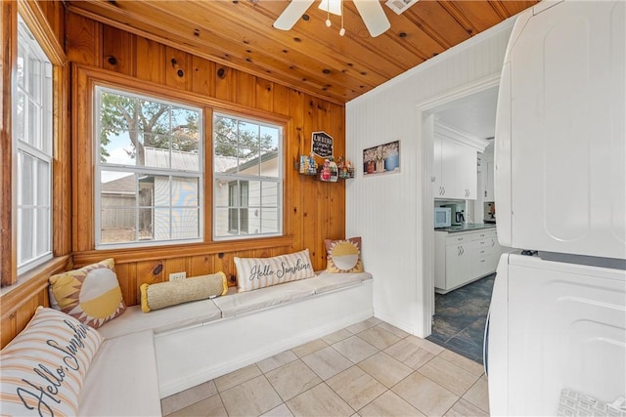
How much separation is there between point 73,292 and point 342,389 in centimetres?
181

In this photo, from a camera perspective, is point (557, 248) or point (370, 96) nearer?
point (557, 248)

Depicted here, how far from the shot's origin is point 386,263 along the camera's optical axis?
267 cm

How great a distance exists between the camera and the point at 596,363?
787mm

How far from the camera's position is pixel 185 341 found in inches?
66.9

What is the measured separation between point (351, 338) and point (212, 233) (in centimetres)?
165

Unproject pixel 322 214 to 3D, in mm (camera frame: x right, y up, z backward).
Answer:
(115, -72, -3025)

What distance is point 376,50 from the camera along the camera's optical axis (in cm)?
209

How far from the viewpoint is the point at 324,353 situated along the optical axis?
2.11 meters

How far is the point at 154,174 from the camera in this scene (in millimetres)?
2068

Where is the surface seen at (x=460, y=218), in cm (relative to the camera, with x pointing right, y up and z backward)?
(265, -18, -442)

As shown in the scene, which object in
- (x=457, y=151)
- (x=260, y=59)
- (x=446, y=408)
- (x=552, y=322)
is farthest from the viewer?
(x=457, y=151)

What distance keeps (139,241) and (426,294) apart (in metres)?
2.61

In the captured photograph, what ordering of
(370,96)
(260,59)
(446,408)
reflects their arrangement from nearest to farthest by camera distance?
(446,408)
(260,59)
(370,96)

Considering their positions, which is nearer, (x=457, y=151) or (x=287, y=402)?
(x=287, y=402)

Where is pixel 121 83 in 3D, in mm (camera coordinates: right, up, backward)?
(-1473, 964, -1887)

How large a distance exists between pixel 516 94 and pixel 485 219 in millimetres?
5136

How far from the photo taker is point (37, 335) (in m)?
1.02

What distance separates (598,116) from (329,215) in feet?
7.99

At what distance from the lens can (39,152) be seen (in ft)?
4.73

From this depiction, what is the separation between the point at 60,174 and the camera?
63.7 inches

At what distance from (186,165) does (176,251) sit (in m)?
0.77

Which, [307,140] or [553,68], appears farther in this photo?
[307,140]
